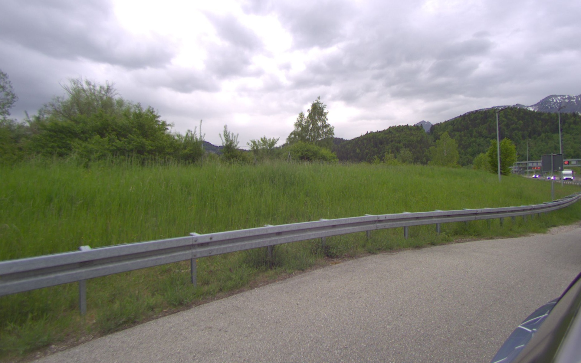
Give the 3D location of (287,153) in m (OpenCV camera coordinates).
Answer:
(0.09, -1.87, 24.12)

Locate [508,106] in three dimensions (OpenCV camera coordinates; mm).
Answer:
(17441, -5434, 23595)

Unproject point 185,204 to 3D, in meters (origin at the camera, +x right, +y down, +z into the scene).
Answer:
(-2.36, 0.61, 7.03)

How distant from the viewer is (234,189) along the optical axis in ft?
28.5

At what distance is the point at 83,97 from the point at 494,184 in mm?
21410

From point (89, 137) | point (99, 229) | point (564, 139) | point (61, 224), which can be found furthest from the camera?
point (564, 139)

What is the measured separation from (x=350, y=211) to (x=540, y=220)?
698 centimetres

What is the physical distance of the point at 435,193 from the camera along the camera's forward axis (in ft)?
42.6

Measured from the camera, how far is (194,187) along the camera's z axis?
307 inches

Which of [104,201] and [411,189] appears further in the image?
[411,189]

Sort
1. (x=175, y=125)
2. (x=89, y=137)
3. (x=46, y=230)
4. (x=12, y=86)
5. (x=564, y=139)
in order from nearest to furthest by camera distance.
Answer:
(x=46, y=230) → (x=89, y=137) → (x=12, y=86) → (x=175, y=125) → (x=564, y=139)

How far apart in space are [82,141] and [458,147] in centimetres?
6307

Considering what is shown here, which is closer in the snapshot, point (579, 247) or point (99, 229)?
point (99, 229)

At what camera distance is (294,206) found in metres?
8.89

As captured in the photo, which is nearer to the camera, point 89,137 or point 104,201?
point 104,201

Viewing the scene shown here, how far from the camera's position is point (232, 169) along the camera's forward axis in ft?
34.9

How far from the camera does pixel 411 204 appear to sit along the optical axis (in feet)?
36.0

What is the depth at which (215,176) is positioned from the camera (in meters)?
9.12

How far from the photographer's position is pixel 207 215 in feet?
23.4

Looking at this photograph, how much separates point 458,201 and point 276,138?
10.8m

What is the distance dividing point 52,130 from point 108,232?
8021 millimetres

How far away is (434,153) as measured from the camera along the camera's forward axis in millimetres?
61114

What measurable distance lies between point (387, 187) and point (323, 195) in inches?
160
